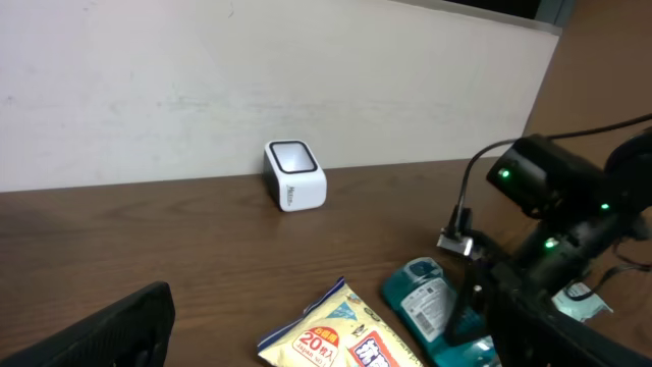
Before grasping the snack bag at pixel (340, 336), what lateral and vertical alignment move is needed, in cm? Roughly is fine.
1 centimeter to the right and 18 centimeters down.
